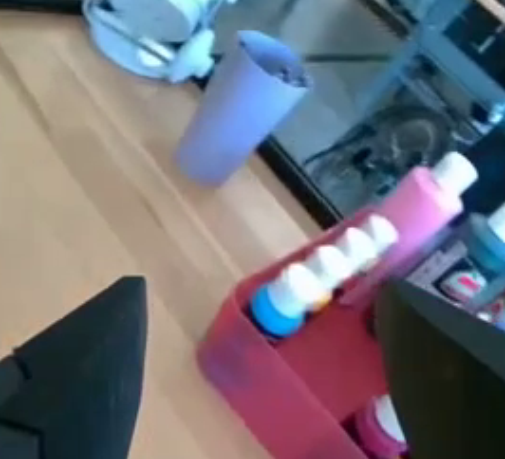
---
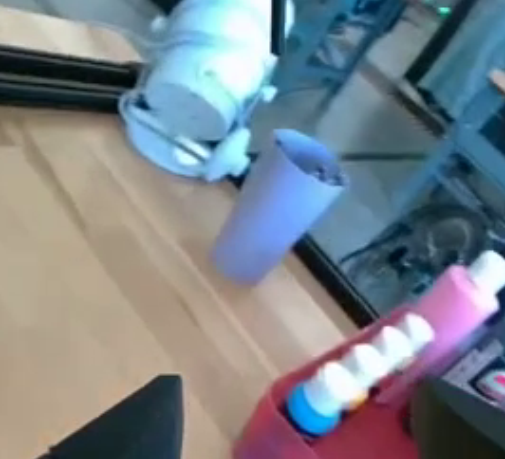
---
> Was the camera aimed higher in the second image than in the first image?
yes
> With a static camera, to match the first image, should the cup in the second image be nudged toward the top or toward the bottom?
toward the top
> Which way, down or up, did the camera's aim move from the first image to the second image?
up
